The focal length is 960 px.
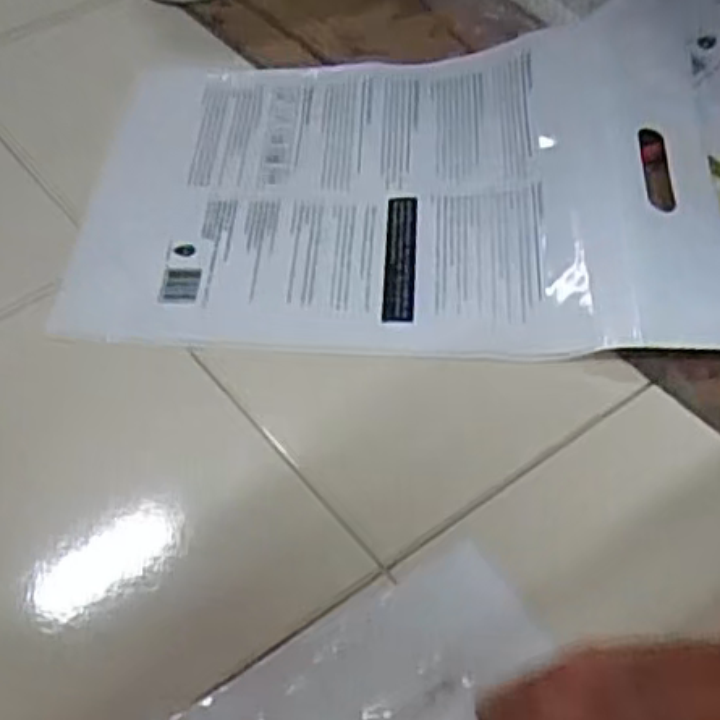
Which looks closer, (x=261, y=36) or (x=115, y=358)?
(x=115, y=358)

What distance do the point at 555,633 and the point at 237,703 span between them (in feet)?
0.53

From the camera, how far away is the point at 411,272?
66.6 centimetres

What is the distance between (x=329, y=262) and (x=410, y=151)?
122 mm

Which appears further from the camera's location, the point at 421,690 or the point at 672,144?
the point at 672,144

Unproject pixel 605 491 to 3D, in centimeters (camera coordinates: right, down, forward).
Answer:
(13.7, 7.4, 54.0)

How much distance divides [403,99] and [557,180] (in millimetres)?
148

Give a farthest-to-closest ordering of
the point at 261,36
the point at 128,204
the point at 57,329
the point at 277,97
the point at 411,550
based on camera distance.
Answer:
the point at 261,36 → the point at 277,97 → the point at 128,204 → the point at 57,329 → the point at 411,550

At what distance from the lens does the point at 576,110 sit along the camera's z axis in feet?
2.38

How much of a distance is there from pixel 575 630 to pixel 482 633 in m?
0.05

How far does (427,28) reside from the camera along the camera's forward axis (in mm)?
865

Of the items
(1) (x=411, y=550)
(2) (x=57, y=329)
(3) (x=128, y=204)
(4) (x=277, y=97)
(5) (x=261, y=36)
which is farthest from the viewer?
(5) (x=261, y=36)

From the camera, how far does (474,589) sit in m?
0.50

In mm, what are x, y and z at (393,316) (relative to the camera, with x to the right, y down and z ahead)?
(22, -29, 644)

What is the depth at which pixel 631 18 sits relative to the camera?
0.79 m

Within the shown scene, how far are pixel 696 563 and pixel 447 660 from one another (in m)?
0.14

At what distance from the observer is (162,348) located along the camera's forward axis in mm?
618

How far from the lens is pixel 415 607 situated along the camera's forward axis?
49.3 centimetres

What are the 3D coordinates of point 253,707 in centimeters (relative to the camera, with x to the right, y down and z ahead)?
(-5.3, 17.1, 46.1)

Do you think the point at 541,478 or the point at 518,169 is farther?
the point at 518,169

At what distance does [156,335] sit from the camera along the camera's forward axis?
622mm

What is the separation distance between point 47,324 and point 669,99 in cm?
47.3

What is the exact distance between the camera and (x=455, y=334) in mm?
633
